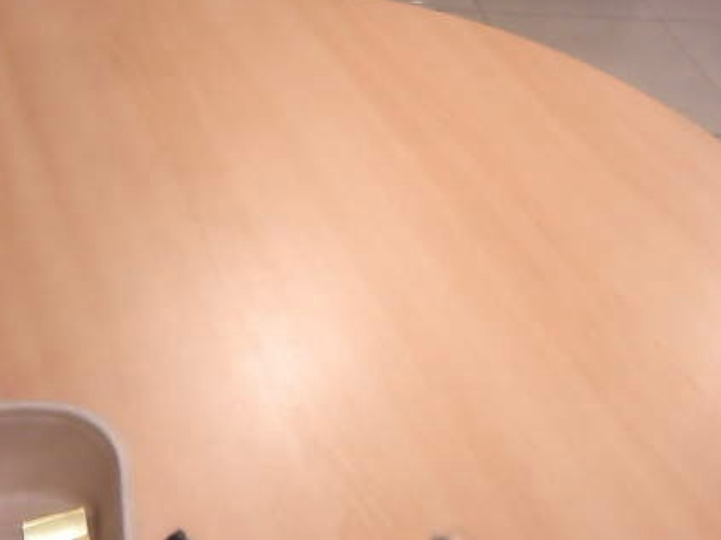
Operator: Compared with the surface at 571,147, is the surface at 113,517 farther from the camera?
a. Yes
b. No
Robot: b.
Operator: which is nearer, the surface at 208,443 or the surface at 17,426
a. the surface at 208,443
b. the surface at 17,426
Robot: b.
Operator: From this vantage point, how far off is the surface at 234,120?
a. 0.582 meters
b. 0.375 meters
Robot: a.
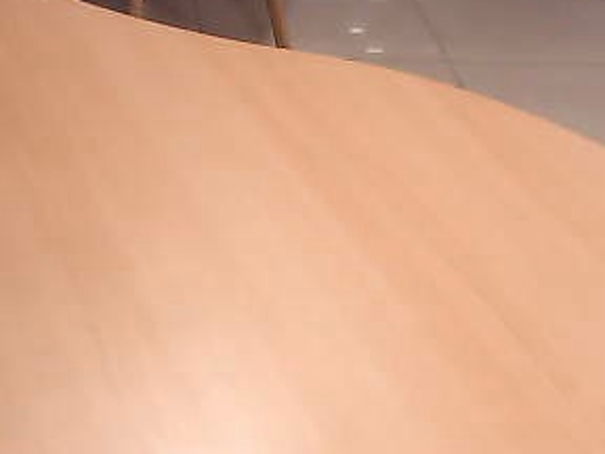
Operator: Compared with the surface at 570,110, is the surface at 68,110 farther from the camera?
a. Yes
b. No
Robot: b.
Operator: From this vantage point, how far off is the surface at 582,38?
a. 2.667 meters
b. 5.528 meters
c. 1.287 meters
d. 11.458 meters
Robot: a.
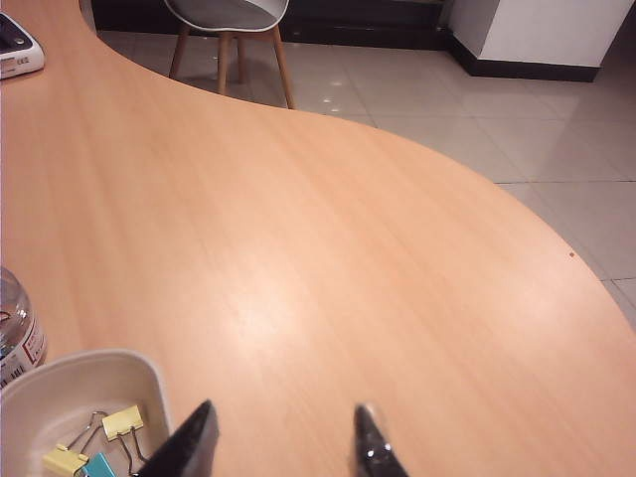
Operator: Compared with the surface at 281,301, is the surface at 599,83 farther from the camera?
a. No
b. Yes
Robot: b.
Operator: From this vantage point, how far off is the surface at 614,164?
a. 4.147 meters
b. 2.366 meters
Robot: b.
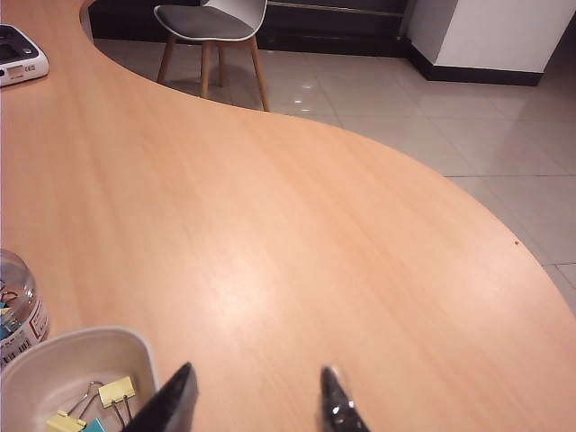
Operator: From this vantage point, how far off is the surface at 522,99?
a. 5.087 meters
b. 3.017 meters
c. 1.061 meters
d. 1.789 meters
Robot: b.
